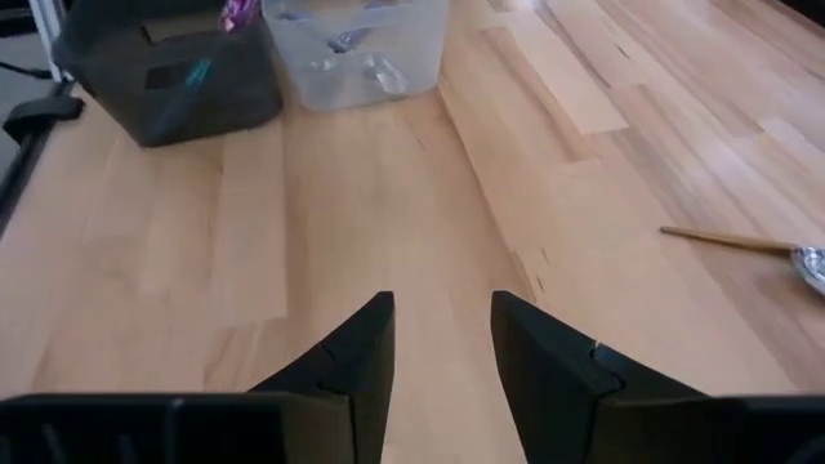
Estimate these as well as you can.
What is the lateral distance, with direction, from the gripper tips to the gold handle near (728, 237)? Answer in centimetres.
Just about 19.5 centimetres to the right.
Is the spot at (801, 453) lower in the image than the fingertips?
Yes.
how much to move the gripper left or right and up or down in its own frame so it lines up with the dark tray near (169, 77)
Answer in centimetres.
It's 18.3 centimetres to the left and 5.6 centimetres up in the gripper's frame.
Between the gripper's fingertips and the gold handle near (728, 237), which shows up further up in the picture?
The gold handle near (728, 237) is further up in the picture.
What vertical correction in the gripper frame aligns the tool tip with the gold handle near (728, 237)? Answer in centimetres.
The gripper should go 4.0 centimetres down.
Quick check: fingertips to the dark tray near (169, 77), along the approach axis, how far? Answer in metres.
Still 0.220 metres.
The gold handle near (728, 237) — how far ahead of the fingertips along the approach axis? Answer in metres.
Approx. 0.153 metres.
